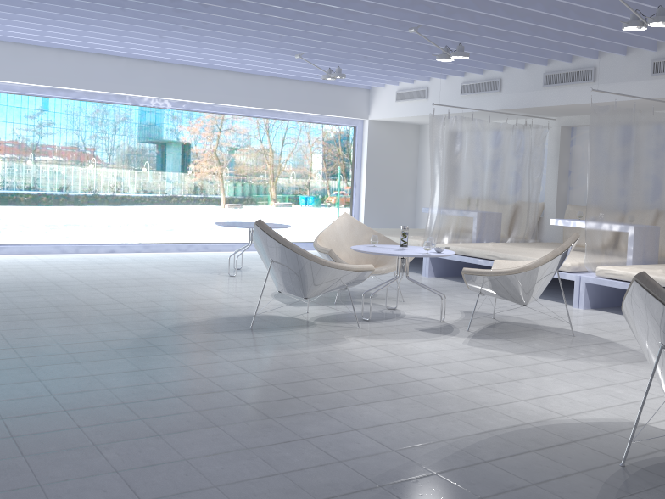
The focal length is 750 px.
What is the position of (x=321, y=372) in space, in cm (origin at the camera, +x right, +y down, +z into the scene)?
(-6, 67, 416)

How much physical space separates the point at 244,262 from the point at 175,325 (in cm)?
399

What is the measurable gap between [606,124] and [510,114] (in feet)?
8.00

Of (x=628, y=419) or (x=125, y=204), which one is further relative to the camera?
(x=125, y=204)

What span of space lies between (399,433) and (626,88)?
18.3 ft

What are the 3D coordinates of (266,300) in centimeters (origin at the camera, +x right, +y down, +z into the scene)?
(-56, 44, 647)

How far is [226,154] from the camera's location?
12.1 m

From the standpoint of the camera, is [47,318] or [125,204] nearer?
[47,318]

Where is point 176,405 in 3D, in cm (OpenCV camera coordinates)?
(-71, 70, 348)

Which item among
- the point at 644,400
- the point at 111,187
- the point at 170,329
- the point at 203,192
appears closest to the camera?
the point at 644,400

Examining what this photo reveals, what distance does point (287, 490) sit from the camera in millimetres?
2578

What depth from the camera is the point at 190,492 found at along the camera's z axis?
2541 millimetres

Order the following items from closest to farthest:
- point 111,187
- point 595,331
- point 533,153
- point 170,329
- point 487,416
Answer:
point 487,416
point 170,329
point 595,331
point 533,153
point 111,187

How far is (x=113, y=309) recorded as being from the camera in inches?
228

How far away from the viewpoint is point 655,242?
7.26m

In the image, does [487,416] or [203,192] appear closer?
[487,416]

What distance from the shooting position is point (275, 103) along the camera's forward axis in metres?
10.5

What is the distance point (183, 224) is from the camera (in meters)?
11.8

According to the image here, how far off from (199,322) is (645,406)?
3.02m

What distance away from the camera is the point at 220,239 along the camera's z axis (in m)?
12.2

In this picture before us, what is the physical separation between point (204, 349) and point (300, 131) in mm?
8571

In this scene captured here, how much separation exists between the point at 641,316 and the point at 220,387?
6.61ft

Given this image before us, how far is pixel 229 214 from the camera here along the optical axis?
12233 millimetres
